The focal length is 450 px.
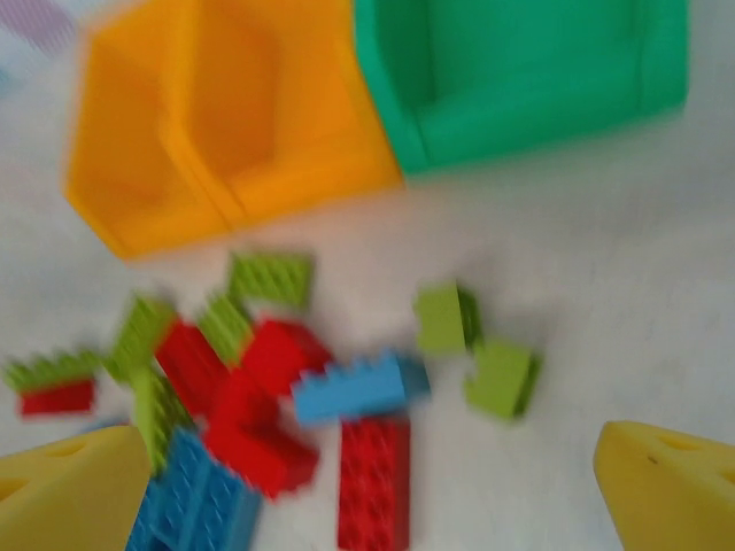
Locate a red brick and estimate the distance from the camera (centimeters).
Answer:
(373, 482), 21.5 centimeters

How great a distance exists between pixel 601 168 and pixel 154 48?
0.339 meters

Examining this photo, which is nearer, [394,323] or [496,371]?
[496,371]

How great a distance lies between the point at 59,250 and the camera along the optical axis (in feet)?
1.505

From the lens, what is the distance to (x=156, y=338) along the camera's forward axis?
0.332m

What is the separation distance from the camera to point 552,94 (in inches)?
7.29

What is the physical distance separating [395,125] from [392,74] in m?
0.022

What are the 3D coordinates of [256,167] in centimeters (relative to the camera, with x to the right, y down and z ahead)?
(-7.0, -7.3, 29.8)

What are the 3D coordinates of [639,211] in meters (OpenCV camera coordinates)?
(0.122, -0.029, 0.198)

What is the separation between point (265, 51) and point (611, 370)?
30.2 cm

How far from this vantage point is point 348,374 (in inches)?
8.71

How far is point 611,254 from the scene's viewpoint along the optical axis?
7.88 inches

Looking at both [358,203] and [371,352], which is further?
[358,203]

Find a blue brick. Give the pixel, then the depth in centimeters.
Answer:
[357,388], 21.7 centimeters

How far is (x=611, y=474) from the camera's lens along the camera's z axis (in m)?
0.088

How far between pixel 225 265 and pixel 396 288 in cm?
14.0

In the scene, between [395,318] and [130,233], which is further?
[130,233]

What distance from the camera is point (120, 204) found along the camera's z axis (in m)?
0.342

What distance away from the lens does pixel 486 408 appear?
0.613ft
